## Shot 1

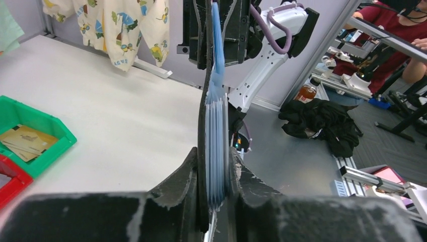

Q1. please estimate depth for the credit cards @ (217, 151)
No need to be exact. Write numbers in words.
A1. Eleven centimetres.

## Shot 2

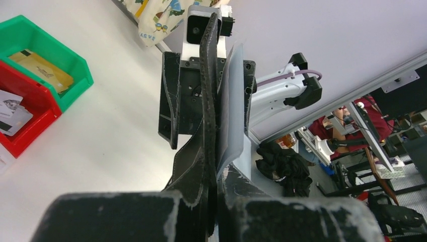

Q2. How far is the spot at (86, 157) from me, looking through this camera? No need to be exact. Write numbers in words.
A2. Forty-eight centimetres.

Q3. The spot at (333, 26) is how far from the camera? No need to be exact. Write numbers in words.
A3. Seventy-two centimetres.

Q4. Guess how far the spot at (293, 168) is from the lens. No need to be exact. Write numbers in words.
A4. Ninety-seven centimetres.

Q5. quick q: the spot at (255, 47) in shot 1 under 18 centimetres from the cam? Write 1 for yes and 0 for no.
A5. 0

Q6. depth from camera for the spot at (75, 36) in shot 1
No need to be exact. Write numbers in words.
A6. Eighty-six centimetres.

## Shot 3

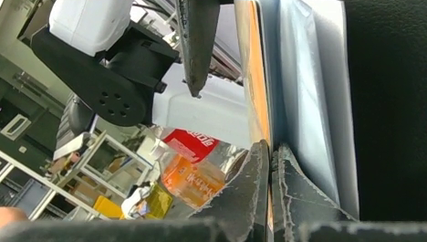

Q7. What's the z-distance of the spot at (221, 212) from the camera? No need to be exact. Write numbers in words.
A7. Eight centimetres.

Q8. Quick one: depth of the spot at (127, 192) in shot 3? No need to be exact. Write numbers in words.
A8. Four hundred sixty centimetres.

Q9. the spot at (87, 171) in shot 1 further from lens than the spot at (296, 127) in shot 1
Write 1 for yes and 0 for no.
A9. 0

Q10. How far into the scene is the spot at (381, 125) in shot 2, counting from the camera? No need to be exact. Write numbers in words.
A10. One hundred one centimetres.

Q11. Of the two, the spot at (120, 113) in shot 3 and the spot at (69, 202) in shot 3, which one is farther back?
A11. The spot at (69, 202) in shot 3.

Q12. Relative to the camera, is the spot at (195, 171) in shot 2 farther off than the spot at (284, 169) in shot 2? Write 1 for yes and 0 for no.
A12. 0

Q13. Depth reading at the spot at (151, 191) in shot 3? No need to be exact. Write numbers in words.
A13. Three hundred seventy-one centimetres.

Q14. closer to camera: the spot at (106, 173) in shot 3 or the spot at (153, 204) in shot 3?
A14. The spot at (153, 204) in shot 3.

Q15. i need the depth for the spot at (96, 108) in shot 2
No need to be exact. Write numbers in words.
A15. Fifty-five centimetres.

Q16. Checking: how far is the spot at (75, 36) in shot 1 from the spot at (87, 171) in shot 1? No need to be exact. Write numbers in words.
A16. Sixty-three centimetres.

